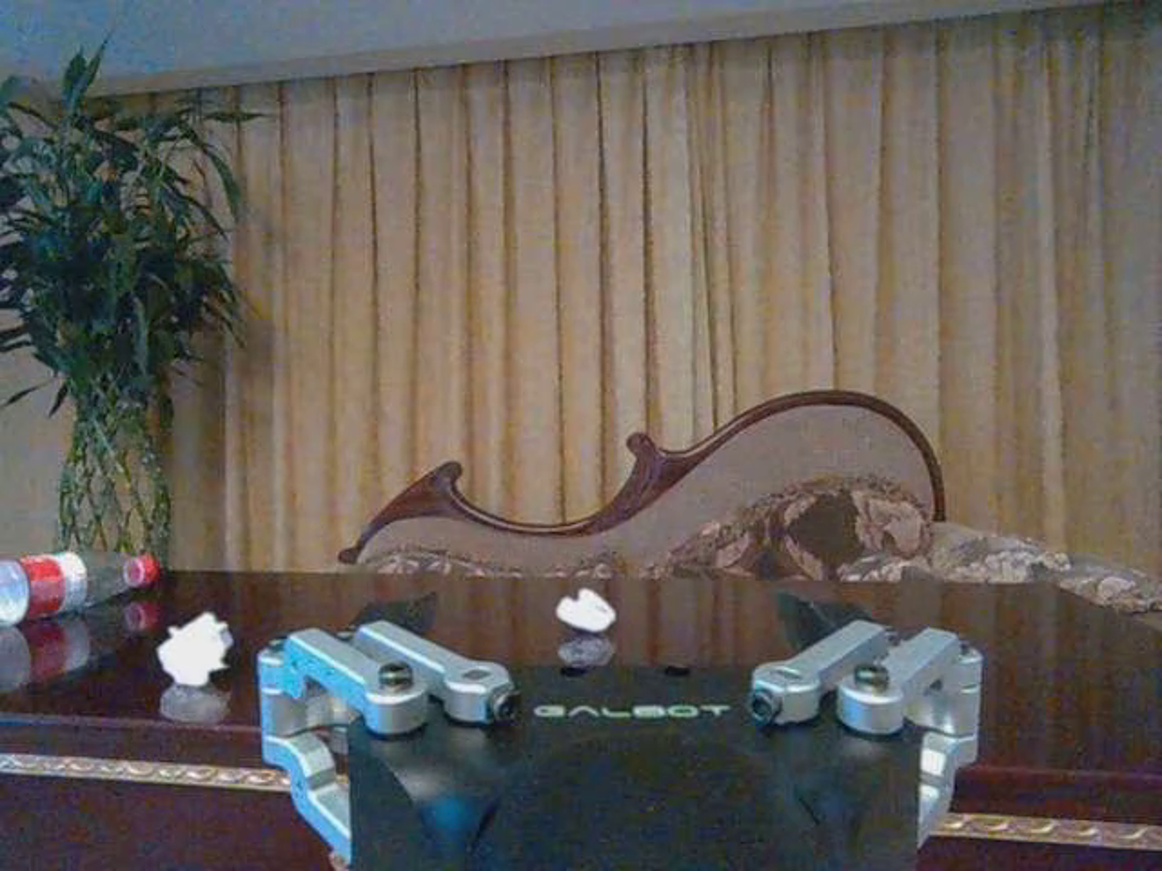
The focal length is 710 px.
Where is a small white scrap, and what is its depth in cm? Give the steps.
Location: (587, 612)
Edge pixels: (562, 599), (611, 623)
Size in pixels = √((611 - 562)² + (623 - 599)²) = 55 px
Real size ≈ 4.8 cm
Depth = focal length × real size / size in pixels = 710 × 4.8 / 55 = 62.0 cm
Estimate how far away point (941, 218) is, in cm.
239.8
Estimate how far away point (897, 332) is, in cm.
242.5
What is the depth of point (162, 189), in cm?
216.6
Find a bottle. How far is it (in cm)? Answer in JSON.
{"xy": [42, 585], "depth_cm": 69.0}
